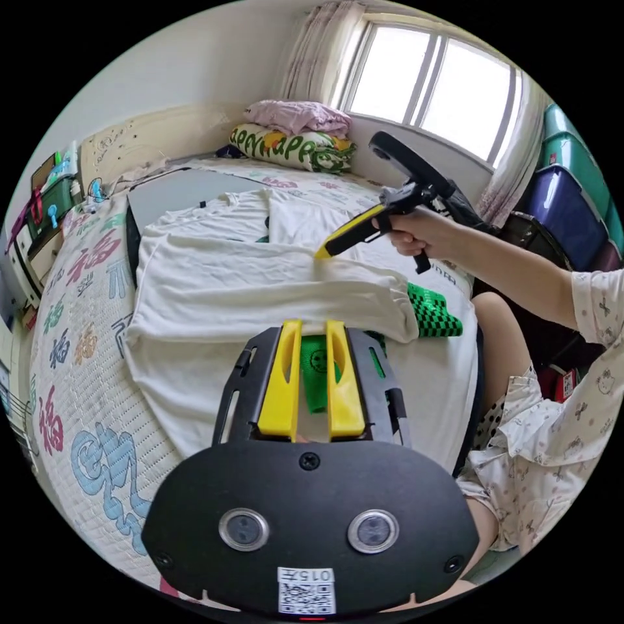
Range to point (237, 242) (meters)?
~0.378 m.
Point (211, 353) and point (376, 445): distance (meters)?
~0.231 m.
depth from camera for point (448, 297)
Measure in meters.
~0.437 m.
